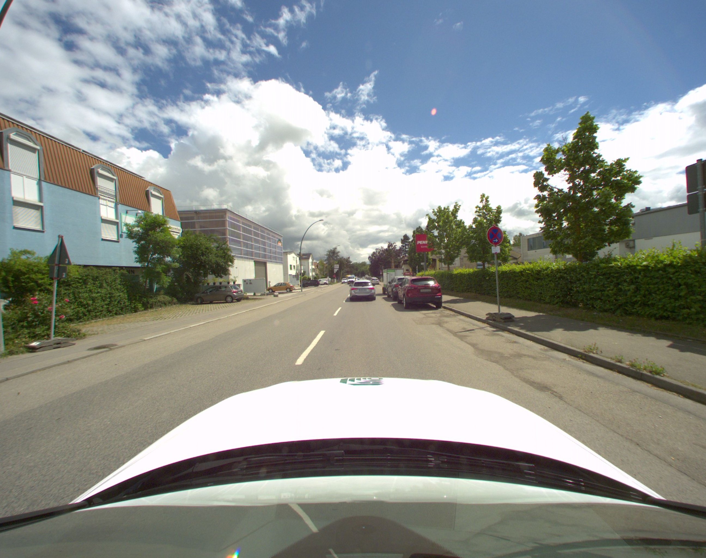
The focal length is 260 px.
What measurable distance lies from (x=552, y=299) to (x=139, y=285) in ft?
78.9

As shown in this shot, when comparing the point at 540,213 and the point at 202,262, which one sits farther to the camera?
the point at 202,262

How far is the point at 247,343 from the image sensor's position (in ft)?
21.8

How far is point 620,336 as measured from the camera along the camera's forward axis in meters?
5.63

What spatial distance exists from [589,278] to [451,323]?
13.6ft

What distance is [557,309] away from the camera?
9.09 meters

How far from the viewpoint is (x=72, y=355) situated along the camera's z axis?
6329mm

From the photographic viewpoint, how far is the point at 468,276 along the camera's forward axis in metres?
16.9

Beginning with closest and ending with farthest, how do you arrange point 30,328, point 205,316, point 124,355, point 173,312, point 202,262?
point 124,355 → point 30,328 → point 205,316 → point 173,312 → point 202,262

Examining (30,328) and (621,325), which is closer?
(621,325)

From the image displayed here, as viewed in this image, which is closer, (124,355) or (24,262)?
(124,355)

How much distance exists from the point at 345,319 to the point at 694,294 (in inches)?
347

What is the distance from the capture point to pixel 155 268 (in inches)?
721

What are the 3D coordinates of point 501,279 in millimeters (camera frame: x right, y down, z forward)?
(7052, 120, 12939)

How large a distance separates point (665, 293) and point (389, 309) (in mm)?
8914

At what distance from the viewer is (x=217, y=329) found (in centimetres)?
924

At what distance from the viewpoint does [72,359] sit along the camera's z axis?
19.8 ft

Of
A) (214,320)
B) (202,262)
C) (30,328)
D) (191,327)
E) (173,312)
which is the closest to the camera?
(30,328)

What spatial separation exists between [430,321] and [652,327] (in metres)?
5.23

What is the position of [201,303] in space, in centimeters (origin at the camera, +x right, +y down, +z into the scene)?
(-1281, 209, 2168)

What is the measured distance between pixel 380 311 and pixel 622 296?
803cm

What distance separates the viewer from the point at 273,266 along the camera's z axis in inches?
2226

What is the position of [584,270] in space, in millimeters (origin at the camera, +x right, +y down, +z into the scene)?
(6939, -221, 8083)
